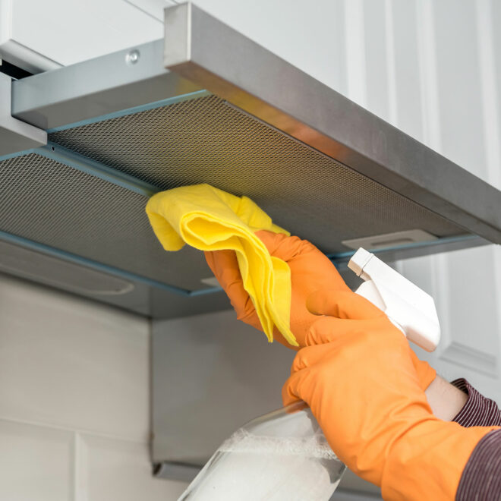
Operator: Using depth, how far is the folded yellow rag near (232, 233) from the white spray bottle near (294, 430)?
[A] 300 millimeters
[B] 150 millimeters
Robot: B
Operator: From where this photo was taken, how far away is the spot at pixel (162, 187)?
[A] 4136 millimeters
[B] 2017 millimeters
[C] 8481 millimeters
[D] 983 millimeters
Robot: D
Operator: What is the direct line distance between the orange rubber glove near (303, 287) and the spot at pixel (70, 81)?
[A] 266 millimeters
[B] 553 millimeters
Robot: A
Operator: distance from camera to the spot at pixel (287, 289)?
[A] 977 millimeters
[B] 529 millimeters
Robot: A
Operator: Based on this photo, what's the distance between the spot at pixel (287, 289) and the spot at pixel (441, 181)?
[A] 236 millimeters
[B] 90 millimeters
[C] 146 millimeters
Robot: C
